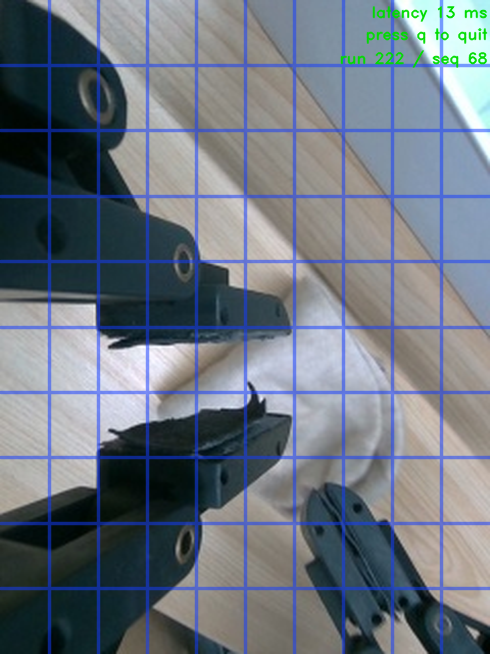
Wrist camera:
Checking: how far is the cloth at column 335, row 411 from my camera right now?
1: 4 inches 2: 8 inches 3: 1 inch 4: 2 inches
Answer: 2
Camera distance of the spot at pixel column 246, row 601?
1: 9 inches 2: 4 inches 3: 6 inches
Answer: 1
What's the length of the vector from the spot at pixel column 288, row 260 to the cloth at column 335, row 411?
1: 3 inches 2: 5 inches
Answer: 1
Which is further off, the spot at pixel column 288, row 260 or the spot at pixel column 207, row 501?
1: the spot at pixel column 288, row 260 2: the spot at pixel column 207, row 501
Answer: 1
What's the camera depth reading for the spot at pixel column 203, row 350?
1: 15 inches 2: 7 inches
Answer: 2
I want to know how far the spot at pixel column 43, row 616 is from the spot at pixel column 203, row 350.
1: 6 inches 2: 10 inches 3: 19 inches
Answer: 1
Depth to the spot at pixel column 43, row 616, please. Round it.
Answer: 2 inches
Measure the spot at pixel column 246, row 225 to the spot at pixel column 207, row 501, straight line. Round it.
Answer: 5 inches
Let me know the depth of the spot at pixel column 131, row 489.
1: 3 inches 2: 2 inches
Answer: 1
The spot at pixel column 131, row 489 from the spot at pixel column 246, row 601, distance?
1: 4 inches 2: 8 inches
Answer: 2
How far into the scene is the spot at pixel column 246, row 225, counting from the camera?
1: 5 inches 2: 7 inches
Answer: 2
